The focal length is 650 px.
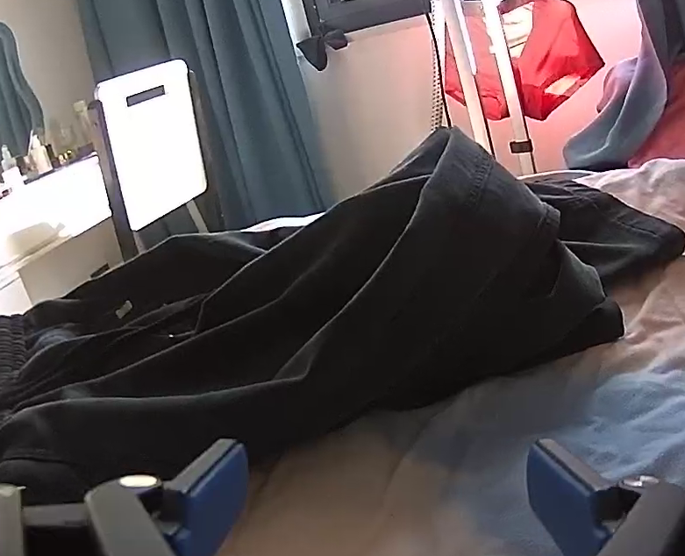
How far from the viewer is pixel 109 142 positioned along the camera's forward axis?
1.406 metres

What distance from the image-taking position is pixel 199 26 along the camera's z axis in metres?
2.020

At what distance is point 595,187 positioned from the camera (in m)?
0.667

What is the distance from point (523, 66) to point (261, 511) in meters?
1.278

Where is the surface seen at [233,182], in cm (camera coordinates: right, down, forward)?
(-36.2, -31.6, 213.8)

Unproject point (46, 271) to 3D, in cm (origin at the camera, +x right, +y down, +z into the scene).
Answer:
(-88.4, -2.6, 181.1)

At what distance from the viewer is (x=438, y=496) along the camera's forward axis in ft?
1.168

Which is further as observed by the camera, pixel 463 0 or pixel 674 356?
pixel 463 0

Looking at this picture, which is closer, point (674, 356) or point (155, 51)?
point (674, 356)

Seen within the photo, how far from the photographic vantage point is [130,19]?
6.929ft

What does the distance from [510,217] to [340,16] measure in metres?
1.739

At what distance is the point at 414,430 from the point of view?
0.421m

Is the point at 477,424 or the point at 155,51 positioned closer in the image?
the point at 477,424

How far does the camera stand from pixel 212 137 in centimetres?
212.3

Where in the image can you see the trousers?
[305,324]

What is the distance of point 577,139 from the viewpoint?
142.9 cm

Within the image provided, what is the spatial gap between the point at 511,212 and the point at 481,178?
32 mm

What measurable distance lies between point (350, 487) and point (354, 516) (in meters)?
0.028
